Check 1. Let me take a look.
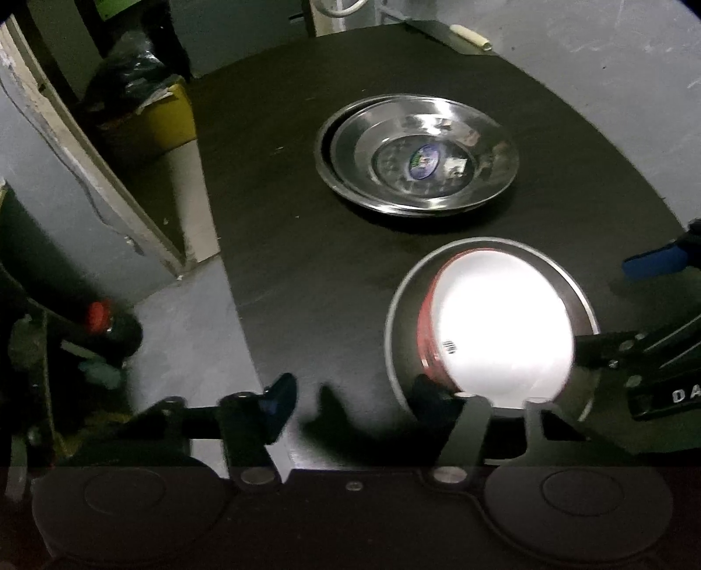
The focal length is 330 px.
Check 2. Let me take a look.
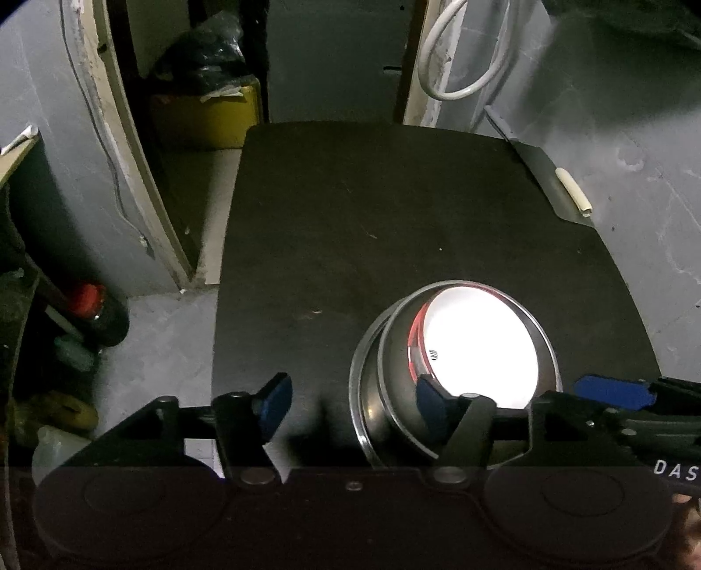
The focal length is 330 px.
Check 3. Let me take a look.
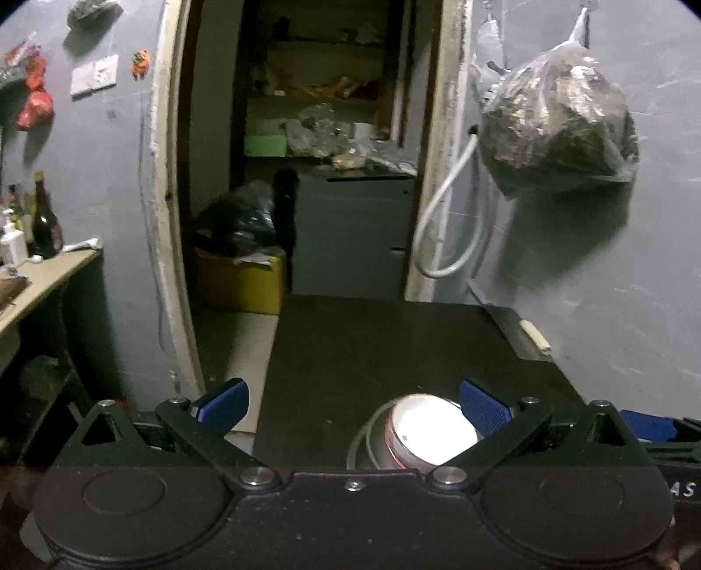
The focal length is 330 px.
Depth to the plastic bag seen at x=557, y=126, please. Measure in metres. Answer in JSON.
{"answer_m": 0.32}
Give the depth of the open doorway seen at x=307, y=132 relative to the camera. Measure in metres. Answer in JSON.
{"answer_m": 1.77}
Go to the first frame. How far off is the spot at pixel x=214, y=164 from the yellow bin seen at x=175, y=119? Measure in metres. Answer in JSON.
{"answer_m": 1.49}
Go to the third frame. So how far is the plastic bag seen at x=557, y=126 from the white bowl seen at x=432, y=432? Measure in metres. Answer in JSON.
{"answer_m": 0.40}
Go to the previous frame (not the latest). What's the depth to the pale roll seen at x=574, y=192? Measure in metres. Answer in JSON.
{"answer_m": 0.39}
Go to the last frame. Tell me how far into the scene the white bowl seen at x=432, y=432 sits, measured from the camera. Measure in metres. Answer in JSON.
{"answer_m": 0.27}
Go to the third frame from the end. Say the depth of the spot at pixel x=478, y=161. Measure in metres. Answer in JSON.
{"answer_m": 0.26}
